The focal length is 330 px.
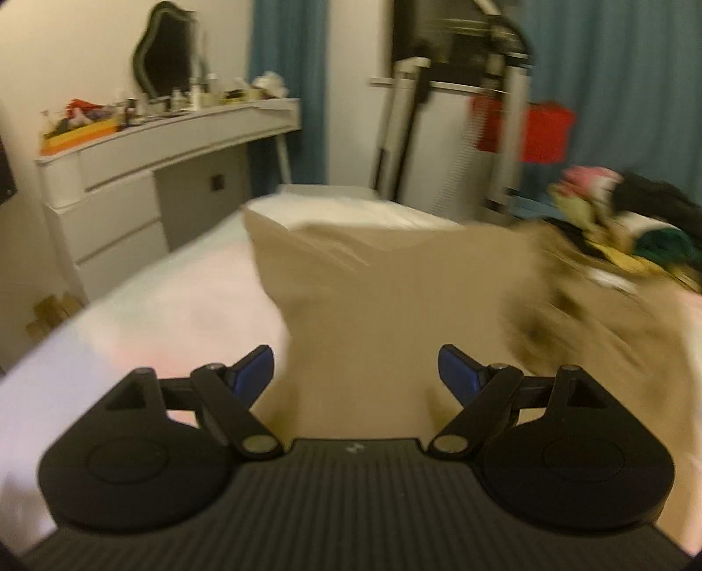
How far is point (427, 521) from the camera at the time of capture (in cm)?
4.1

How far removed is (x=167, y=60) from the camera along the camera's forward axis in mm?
1025

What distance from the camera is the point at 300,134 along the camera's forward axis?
1.565 metres

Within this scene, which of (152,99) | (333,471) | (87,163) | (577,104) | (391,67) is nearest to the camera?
(333,471)

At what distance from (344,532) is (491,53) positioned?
3.011ft

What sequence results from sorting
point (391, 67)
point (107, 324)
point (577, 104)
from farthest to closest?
1. point (391, 67)
2. point (577, 104)
3. point (107, 324)

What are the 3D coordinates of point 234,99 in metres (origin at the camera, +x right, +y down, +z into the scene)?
(-0.573, -0.817, 1.300)

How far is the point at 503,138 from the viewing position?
0.761m

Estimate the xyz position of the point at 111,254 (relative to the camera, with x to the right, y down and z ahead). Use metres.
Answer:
(-0.789, -0.062, 0.830)

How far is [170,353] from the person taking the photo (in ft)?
0.806

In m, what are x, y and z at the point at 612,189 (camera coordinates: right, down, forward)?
(0.776, -0.256, 0.745)

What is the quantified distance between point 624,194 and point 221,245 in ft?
3.378

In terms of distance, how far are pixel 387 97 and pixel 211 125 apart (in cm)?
81.1

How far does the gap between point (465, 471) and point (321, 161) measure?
170.5 centimetres

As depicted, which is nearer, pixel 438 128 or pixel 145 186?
pixel 145 186

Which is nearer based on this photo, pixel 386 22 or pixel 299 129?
pixel 386 22

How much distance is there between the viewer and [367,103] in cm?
143.2

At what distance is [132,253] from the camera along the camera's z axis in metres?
0.913

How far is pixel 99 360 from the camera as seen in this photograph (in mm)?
226

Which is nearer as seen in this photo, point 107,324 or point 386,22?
point 107,324

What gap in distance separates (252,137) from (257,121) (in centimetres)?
7.9

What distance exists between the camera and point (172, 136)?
36.20 inches

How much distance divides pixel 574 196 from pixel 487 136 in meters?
0.382
